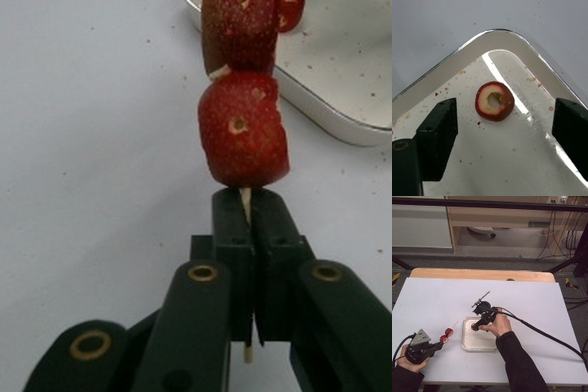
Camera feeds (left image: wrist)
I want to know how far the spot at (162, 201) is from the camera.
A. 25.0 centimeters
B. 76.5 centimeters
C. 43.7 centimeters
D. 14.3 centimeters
D

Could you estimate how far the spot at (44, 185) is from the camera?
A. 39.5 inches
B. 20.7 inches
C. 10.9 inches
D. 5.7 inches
D

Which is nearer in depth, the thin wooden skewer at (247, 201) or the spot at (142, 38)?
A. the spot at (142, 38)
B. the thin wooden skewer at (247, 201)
B

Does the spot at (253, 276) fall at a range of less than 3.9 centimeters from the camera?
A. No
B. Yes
A

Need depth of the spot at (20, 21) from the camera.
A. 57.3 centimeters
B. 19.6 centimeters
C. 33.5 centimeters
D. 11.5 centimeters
B

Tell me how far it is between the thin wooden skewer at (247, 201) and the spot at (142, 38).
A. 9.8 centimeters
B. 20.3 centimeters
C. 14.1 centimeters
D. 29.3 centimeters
C

